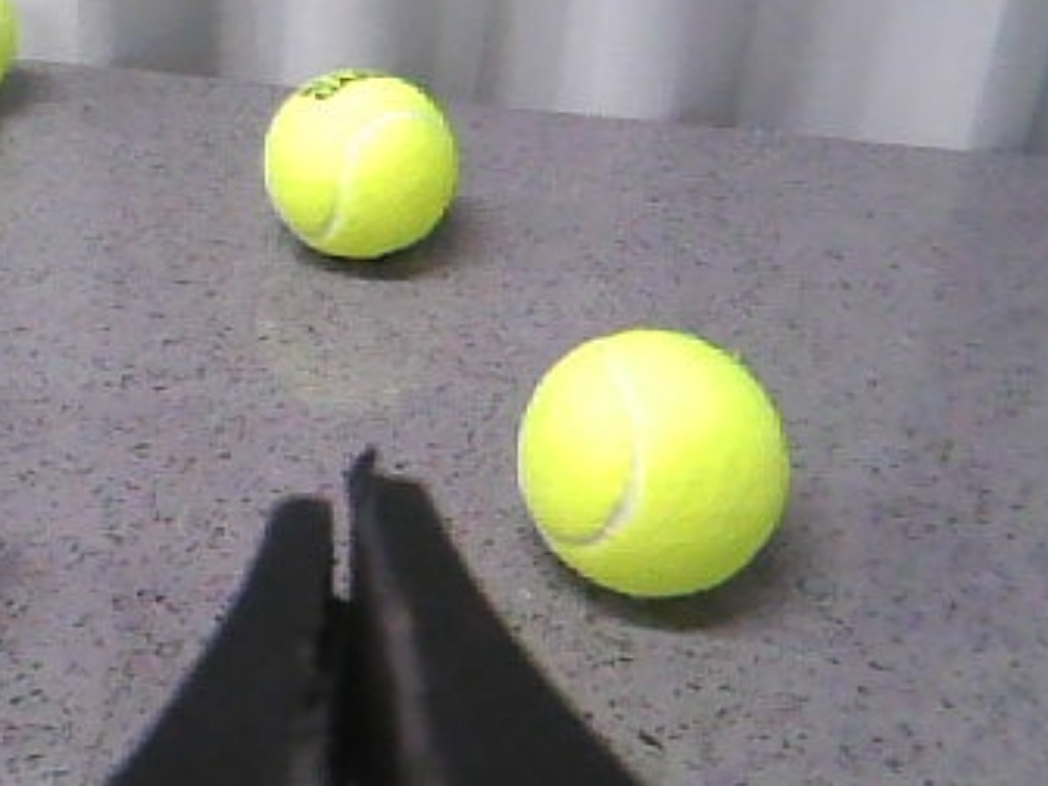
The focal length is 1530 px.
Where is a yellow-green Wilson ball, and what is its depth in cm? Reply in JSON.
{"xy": [656, 466], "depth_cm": 36.5}
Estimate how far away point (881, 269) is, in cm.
56.3
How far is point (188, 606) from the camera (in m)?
0.38
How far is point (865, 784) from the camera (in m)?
0.34
